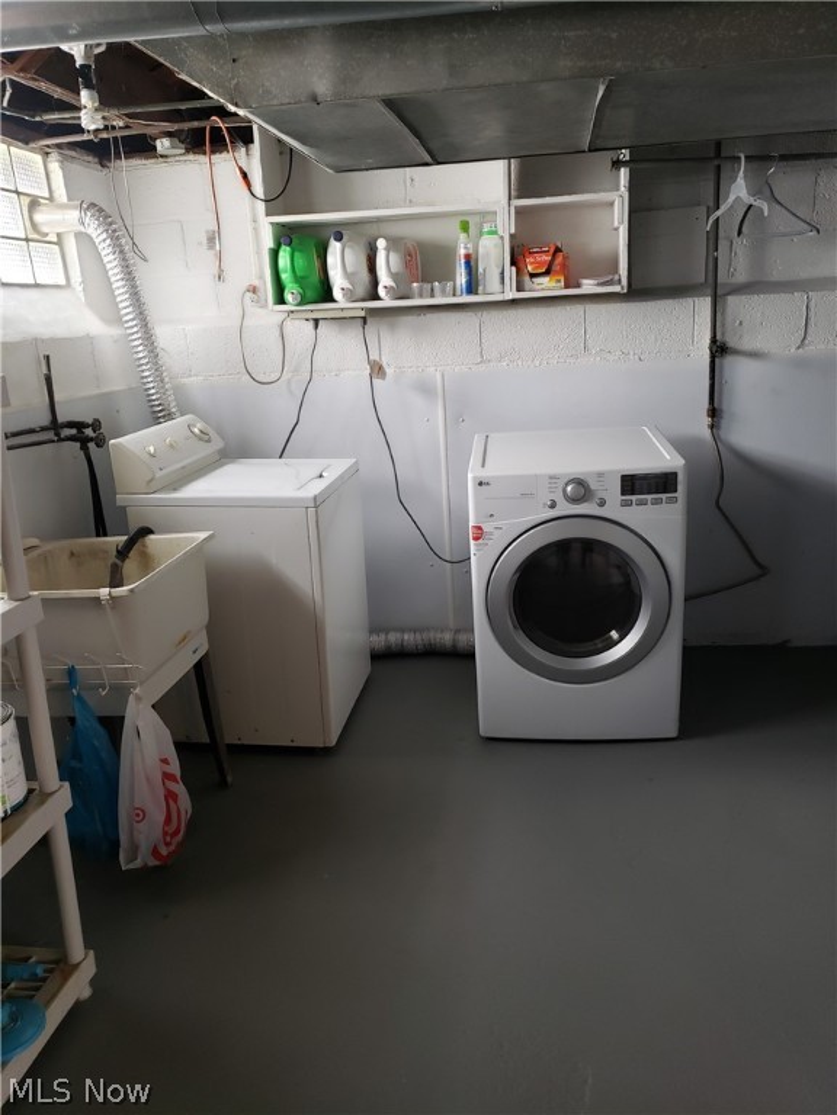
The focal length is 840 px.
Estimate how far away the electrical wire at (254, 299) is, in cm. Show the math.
Endpoints: (257, 285), (256, 385)
Physical span: about 40.2 cm
Span in the image = sqrt((257 - 256)^2 + (385 - 285)^2) = 100 px
Distance = focal length * physical span / span in the image = 840 * 40.2 / 100 = 337.7 cm
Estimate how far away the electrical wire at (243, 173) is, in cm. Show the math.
Endpoints: (204, 143), (290, 181)
Physical span: about 33.2 cm
Span in the image = sqrt((290 - 204)^2 + (181 - 143)^2) = 94 px
Distance = focal length * physical span / span in the image = 840 * 33.2 / 94 = 296.7 cm
